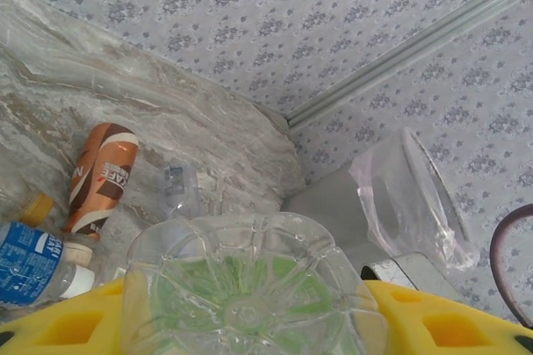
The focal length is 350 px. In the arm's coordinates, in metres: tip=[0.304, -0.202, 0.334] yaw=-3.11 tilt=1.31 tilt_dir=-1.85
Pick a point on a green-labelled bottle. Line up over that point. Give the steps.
Green-labelled bottle: pixel (248, 293)
Going straight down, the gripper lands at: (261, 299)
Error right in the picture ~ -0.016 m
Error up in the picture ~ -0.005 m
Picture right, in the arm's axes = (cos(yaw), sin(yaw)) = (cos(-3.11), sin(-3.11)) = (-1.000, -0.032)
Picture up, in the arm's axes = (-sin(yaw), cos(yaw)) = (0.032, -1.000)
Move = error right * picture right + error up * picture up = -0.016 * (-1.000, -0.032) + (-0.005) * (0.032, -1.000) = (0.016, 0.006) m
New position = tip + move = (0.304, -0.202) + (0.016, 0.006) = (0.320, -0.196) m
Distance to move = sqrt(0.016**2 + 0.006**2) = 0.017 m
Lined up before moving (within 0.02 m)? 0.017 < 0.02, so yes
